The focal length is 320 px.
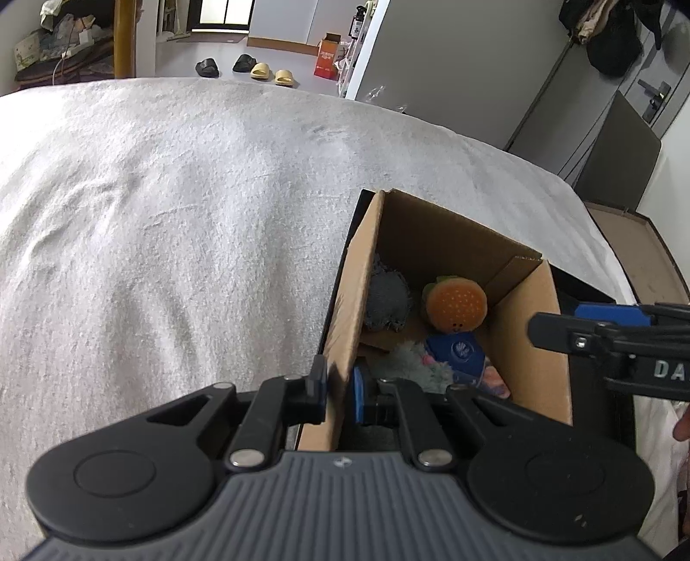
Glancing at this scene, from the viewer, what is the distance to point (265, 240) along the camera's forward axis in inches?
10.93

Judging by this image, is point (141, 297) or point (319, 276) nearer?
point (141, 297)

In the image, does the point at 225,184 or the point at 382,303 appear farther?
the point at 225,184

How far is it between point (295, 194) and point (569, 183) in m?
1.27

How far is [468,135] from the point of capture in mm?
1413

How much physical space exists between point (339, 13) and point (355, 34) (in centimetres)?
79.2

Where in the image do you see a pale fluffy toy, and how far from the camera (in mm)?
[412, 360], 168 mm

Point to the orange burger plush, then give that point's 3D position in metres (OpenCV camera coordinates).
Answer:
[455,304], at (0.086, 0.014, 0.233)

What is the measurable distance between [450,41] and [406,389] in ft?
4.87

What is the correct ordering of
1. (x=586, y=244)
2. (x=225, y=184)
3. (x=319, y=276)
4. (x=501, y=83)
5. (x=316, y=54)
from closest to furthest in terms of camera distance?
(x=319, y=276) → (x=225, y=184) → (x=586, y=244) → (x=501, y=83) → (x=316, y=54)

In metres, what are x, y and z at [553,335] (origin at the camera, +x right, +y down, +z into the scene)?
(0.095, 0.022, 0.121)

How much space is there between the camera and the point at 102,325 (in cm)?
19.1

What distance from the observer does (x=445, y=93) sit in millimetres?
1225

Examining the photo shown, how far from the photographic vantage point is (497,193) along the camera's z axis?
0.47 m

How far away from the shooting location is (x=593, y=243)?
1.570 feet

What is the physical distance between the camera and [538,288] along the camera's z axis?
0.20m

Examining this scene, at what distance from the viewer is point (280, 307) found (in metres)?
0.24

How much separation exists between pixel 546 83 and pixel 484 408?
174.7 centimetres

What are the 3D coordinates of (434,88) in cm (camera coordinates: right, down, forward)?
(41.7, -89.8, 120.8)
